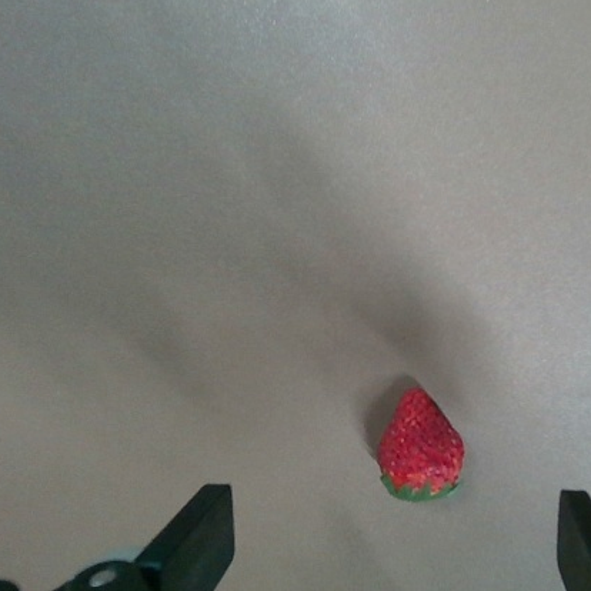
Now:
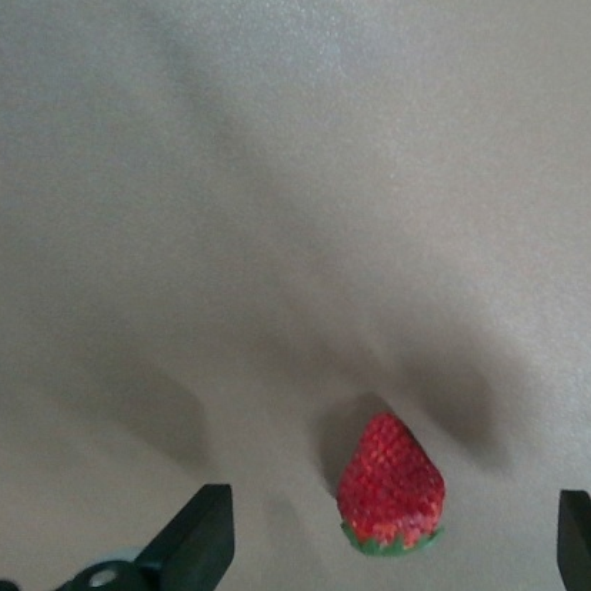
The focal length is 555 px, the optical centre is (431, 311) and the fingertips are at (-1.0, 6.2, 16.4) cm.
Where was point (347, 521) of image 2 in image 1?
[386, 472]
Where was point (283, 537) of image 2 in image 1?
[332, 490]
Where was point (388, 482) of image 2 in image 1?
[419, 440]
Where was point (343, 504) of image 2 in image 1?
[382, 459]
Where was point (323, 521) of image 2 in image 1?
[365, 477]
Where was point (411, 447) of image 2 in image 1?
[437, 415]
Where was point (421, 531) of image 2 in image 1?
[445, 480]
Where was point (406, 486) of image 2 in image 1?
[433, 444]
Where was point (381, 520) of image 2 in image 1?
[413, 470]
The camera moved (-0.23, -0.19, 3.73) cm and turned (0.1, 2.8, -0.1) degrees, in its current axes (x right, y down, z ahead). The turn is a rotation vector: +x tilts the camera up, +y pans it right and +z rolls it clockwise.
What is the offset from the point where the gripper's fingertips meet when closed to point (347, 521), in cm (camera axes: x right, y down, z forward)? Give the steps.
Match in image 1: (386, 472)
Lens distortion: small
With the camera's turn undone = (386, 472) rotated by (-0.1, -2.8, 0.1) degrees = (358, 474)
Parallax in y = 474 - 521 = -47 px
Pixels from centre = 474 - 311 = 163 px
Depth = (focal length * move down - pixels from centre * move ahead) / parallax = (555 * (-0.19) - 163 * 3.73) / (-47) = (-105.45 - 607.99) / (-47) = -713.44 / (-47) = 15.2 cm
Right of the camera = (x - centre x) * depth / focal length = (347 - 431) * 15.2 / 555 = -2.3 cm
Down from the camera = (y - centre y) * depth / focal length = (521 - 311) * 15.2 / 555 = 5.8 cm
Offset = (right, down, depth) - fingertips = (-2.3, 5.8, 15.2) - (-1.0, 6.2, 16.4) = (-1.3, -0.4, -1.2) cm
Between the fingers? yes
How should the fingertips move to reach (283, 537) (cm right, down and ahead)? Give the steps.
Match in image 1: (332, 490)
Lens distortion: small
With the camera's turn undone = (332, 490) rotated by (-0.1, -2.8, 0.1) degrees = (303, 493)
Parallax in y = 493 - 537 = -44 px
Pixels from centre = 493 - 311 = 182 px
Depth = (focal length * move down - pixels from centre * move ahead) / parallax = (555 * (-0.19) - 182 * 3.73) / (-44) = (-105.45 - 678.86) / (-44) = -784.31 / (-44) = 17.8 cm
Right of the camera = (x - centre x) * depth / focal length = (283 - 431) * 17.8 / 555 = -4.7 cm
Down from the camera = (y - centre y) * depth / focal length = (537 - 311) * 17.8 / 555 = 7.2 cm
Offset = (right, down, depth) - fingertips = (-4.7, 7.2, 17.8) - (-1.0, 6.2, 16.4) = (-3.7, 1.0, 1.4) cm
Between the fingers? maybe
